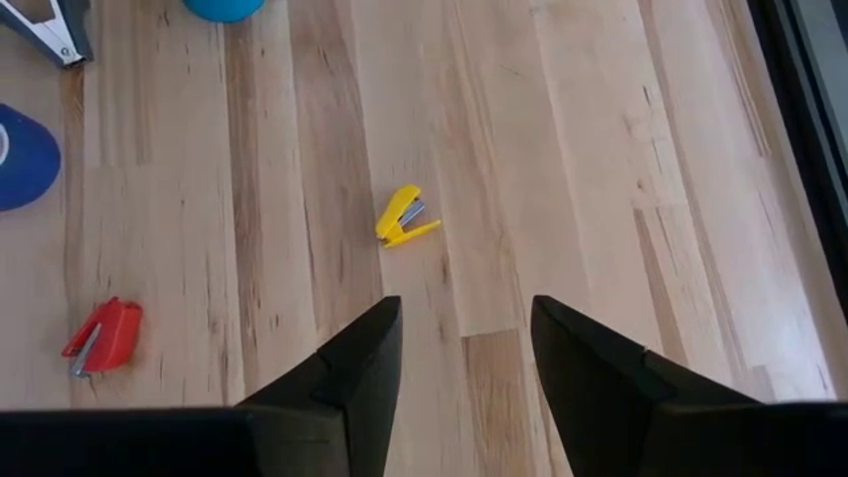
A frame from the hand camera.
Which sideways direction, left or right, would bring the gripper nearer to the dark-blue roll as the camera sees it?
left
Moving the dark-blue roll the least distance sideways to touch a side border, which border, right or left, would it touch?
left
